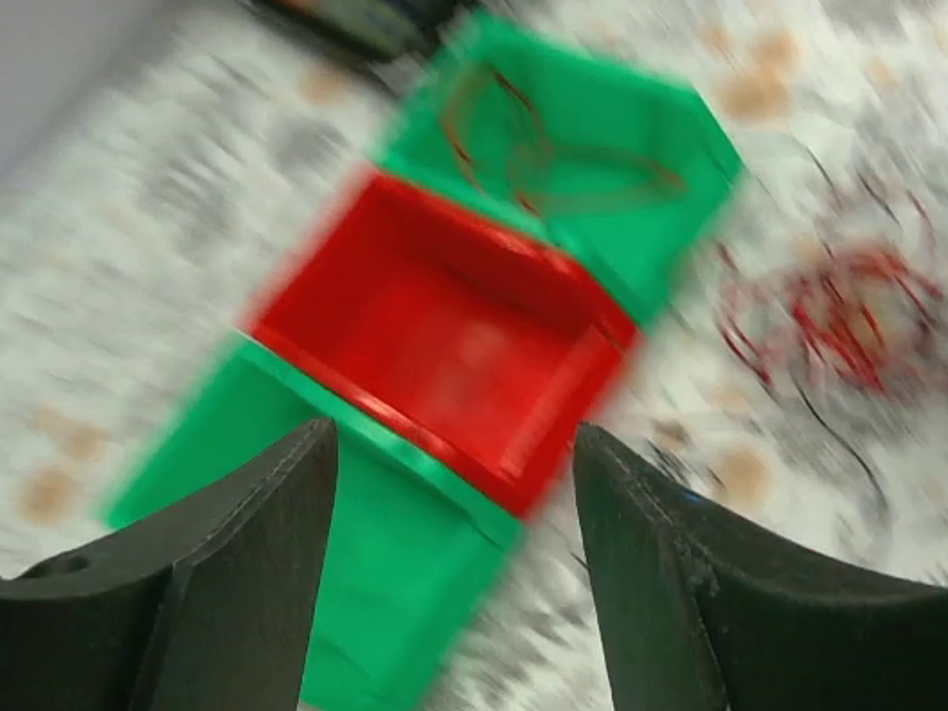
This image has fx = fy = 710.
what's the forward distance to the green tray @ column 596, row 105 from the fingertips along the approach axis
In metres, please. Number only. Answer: 0.306
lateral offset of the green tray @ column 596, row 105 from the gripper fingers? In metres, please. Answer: 0.081 right
